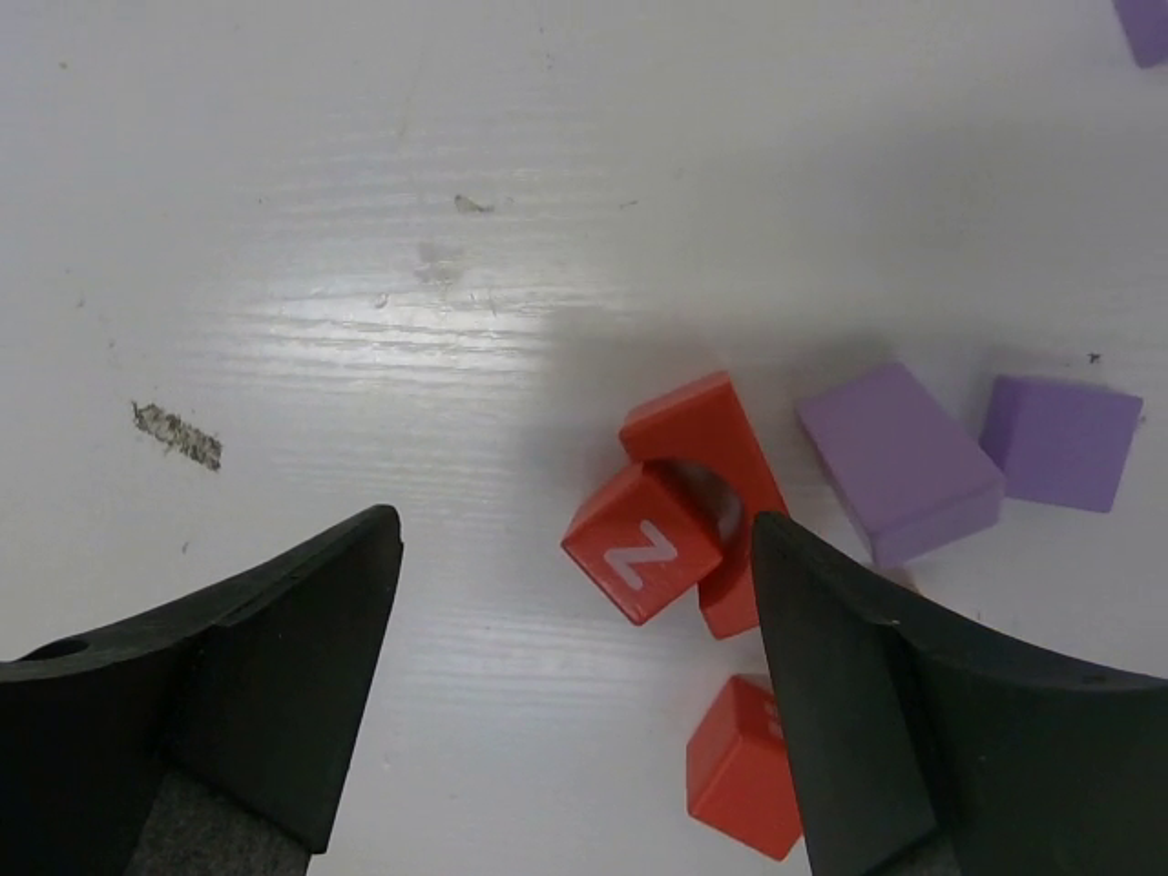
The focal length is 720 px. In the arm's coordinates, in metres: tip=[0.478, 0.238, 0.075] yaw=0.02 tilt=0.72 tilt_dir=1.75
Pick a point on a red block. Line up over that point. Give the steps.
Red block: pixel (696, 424)
Where the gripper would land: (602, 476)
Error right in the image ≈ 0.025 m
Error up in the image ≈ 0.017 m
Image right, in the arm's axes = (cos(yaw), sin(yaw)) = (cos(0.02), sin(0.02)) = (1.000, 0.020)
Image up, in the arm's axes = (-sin(yaw), cos(yaw)) = (-0.020, 1.000)
Move = error right · image right + error up · image up = 0.025 · (1.000, 0.020) + 0.017 · (-0.020, 1.000) = (0.025, 0.018) m
Target = tip + move = (0.478, 0.238) + (0.025, 0.018) = (0.503, 0.256) m
Length of the move = √(0.025² + 0.018²) = 0.031 m
Lined up already (within 0.02 m)? 0.031 ≥ 0.02, so no
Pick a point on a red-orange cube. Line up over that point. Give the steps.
Red-orange cube: pixel (643, 539)
Where the gripper would land: (602, 476)
Error right in the image ≈ 0.013 m
Error up in the image ≈ -0.011 m
Image right, in the arm's axes = (cos(yaw), sin(yaw)) = (cos(0.02), sin(0.02)) = (1.000, 0.020)
Image up, in the arm's axes = (-sin(yaw), cos(yaw)) = (-0.020, 1.000)
Move = error right · image right + error up · image up = 0.013 · (1.000, 0.020) + (-0.011) · (-0.020, 1.000) = (0.013, -0.011) m
Target = tip + move = (0.478, 0.238) + (0.013, -0.011) = (0.491, 0.227) m
Length of the move = √(0.013² + (-0.011)²) = 0.017 m
Lined up already (within 0.02 m)? 0.017 < 0.02, so yes
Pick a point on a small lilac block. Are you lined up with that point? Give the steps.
Small lilac block: pixel (918, 488)
Where the gripper would land: (602, 476)
Error right in the image ≈ 0.072 m
Error up in the image ≈ 0.008 m
Image right, in the arm's axes = (cos(yaw), sin(yaw)) = (cos(0.02), sin(0.02)) = (1.000, 0.020)
Image up, in the arm's axes = (-sin(yaw), cos(yaw)) = (-0.020, 1.000)
Move = error right · image right + error up · image up = 0.072 · (1.000, 0.020) + 0.008 · (-0.020, 1.000) = (0.072, 0.009) m
Target = tip + move = (0.478, 0.238) + (0.072, 0.009) = (0.550, 0.247) m
Length of the move = √(0.072² + 0.009²) = 0.073 m
Lined up (within 0.02 m)? 0.073 ≥ 0.02, so no
